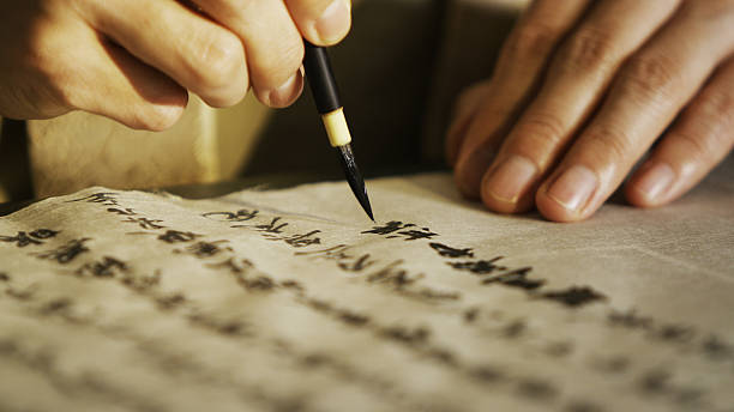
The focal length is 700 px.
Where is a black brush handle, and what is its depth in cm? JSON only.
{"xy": [320, 78], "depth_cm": 19.1}
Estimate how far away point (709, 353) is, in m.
0.130
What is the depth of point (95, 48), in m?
0.174
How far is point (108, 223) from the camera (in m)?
0.169
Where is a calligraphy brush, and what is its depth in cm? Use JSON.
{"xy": [335, 117], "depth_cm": 19.5}
